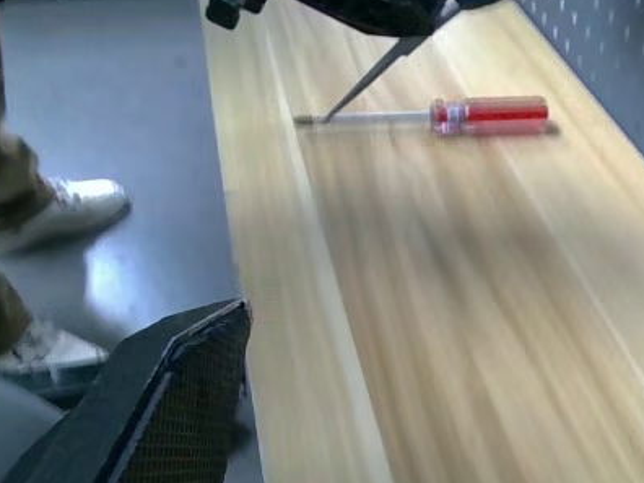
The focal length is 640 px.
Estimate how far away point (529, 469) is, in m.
0.286
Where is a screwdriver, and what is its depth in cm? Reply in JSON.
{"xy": [474, 114], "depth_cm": 45.5}
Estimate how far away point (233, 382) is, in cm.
9.4
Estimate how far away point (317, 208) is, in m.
0.390
